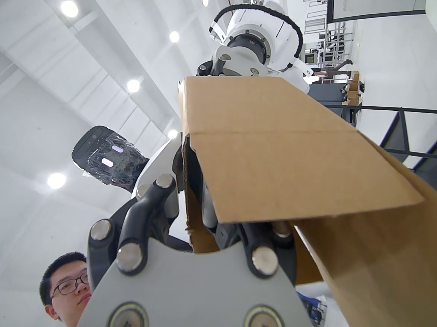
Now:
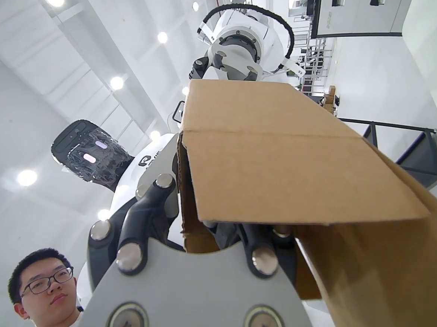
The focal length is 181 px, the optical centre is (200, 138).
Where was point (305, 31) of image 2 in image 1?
[323, 15]
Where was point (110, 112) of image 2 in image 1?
[129, 114]
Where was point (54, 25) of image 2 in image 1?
[71, 34]
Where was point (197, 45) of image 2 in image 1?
[209, 42]
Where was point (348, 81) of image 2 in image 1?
[372, 65]
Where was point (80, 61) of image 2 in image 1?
[98, 67]
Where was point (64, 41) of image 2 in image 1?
[81, 50]
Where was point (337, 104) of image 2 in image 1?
[362, 90]
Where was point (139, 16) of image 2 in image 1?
[150, 18]
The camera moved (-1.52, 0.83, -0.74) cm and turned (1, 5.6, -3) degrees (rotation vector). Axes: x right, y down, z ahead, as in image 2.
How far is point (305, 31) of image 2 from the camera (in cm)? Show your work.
In image 1: (323, 15)
Lens distortion: too large to triangulate
Depth ≈ 531.8 cm
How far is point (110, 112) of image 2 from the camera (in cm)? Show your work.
In image 1: (129, 114)
Lens distortion: small
Corrected for the turn = (129, 114) rotated by (-1, -5.6, 3) degrees = (109, 112)
Parallax in x = 109 - 110 = -1 px, too small to triangulate
Depth ≈ 371.7 cm
